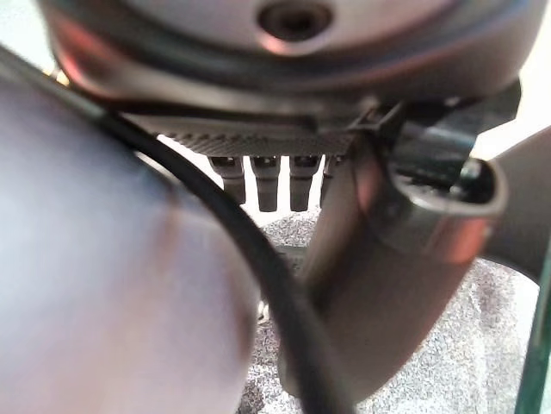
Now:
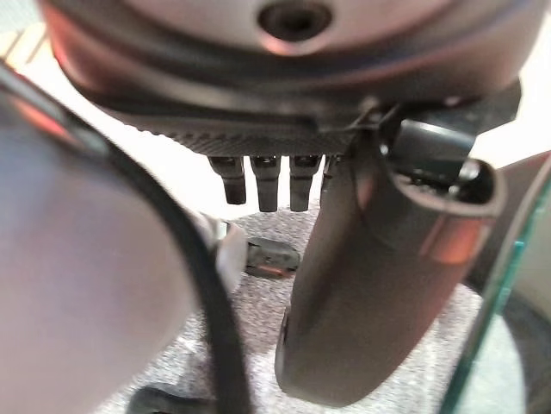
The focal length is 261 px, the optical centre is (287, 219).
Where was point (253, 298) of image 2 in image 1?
hidden
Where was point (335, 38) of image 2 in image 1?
on the gripper
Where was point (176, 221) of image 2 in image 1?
moved
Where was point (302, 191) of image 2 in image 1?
on the gripper
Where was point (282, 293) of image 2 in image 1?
hidden
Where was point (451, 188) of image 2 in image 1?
on the gripper
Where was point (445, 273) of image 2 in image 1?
on the gripper
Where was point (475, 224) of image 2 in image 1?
on the gripper
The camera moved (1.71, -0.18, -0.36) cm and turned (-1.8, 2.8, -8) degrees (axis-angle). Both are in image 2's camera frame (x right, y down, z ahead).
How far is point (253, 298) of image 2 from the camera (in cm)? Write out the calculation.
Match in image 1: hidden, so can't triangulate
Depth ~ 52.7 cm
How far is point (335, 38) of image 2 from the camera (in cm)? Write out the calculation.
Match in image 1: it moves with the camera, so can't triangulate
Depth ~ 4.4 cm
